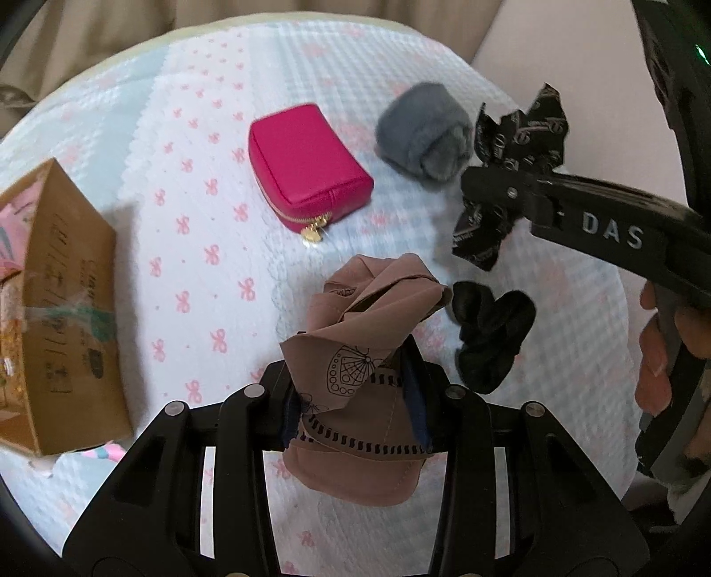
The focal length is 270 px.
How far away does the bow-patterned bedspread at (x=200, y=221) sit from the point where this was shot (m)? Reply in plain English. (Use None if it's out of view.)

0.150 m from the camera.

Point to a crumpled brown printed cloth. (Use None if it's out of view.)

(x=355, y=381)

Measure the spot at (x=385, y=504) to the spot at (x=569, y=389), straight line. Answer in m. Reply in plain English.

Approximately 0.173 m.

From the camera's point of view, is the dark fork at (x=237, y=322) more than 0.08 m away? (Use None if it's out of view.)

None

